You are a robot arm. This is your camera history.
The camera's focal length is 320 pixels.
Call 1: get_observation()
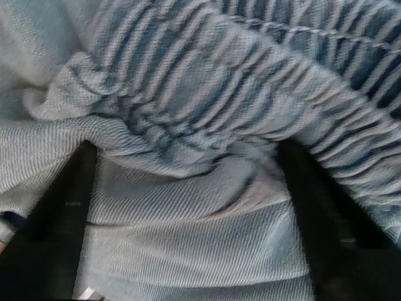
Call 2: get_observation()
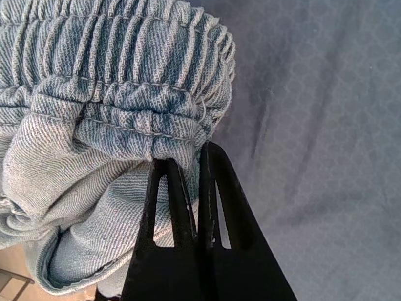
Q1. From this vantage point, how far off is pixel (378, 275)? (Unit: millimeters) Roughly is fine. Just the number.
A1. 237

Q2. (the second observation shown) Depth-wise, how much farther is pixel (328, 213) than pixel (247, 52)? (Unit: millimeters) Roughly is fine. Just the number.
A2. 45

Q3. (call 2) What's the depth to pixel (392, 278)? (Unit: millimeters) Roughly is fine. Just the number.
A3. 236

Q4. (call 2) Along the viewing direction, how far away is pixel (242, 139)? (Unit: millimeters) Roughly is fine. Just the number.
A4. 194

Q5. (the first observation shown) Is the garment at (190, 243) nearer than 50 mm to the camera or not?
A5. no

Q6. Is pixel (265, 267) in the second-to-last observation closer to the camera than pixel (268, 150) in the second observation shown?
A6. yes

